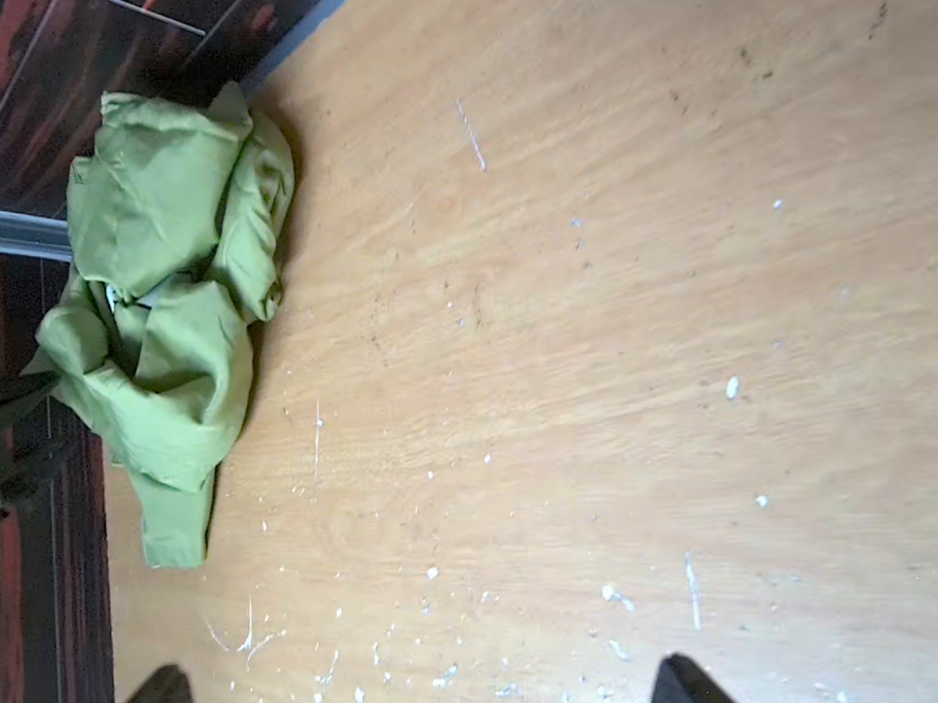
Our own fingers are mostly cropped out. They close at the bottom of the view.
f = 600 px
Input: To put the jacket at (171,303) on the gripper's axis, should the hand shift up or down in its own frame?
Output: down
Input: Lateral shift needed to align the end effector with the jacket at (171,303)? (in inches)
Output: 7.1 in to the left
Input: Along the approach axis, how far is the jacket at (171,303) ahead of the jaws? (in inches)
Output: ~14.2 in
